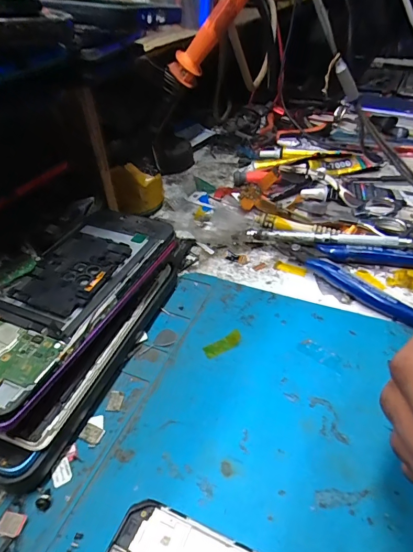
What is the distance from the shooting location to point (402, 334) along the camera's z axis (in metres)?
0.25

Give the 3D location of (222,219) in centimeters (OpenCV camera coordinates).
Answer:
(1.6, -5.4, 35.8)

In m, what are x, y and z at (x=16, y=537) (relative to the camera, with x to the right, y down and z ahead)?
(-0.086, 0.118, 0.178)

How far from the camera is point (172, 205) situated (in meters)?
0.39

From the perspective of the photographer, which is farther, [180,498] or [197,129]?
[197,129]

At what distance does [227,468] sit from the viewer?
19.5cm

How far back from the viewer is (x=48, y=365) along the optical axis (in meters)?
0.19

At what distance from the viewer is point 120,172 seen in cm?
34.1

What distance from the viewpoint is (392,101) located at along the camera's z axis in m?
0.60

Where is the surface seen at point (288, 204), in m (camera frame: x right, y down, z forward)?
(0.085, -0.074, 0.389)

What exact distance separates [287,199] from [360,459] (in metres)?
0.26

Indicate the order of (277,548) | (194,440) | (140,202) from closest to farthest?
(277,548), (194,440), (140,202)

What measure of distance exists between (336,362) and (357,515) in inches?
3.29

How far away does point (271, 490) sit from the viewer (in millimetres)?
186

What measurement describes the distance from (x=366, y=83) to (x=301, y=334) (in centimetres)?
57.4

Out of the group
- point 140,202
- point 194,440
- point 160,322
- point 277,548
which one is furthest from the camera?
point 140,202

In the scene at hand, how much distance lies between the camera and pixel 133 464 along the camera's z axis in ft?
0.66

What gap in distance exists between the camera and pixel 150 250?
0.25m

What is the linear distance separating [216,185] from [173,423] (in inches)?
11.25

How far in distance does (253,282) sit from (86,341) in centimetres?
14.2

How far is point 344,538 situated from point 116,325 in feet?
0.52

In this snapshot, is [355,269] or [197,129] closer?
[355,269]

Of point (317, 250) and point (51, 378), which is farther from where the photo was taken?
point (317, 250)
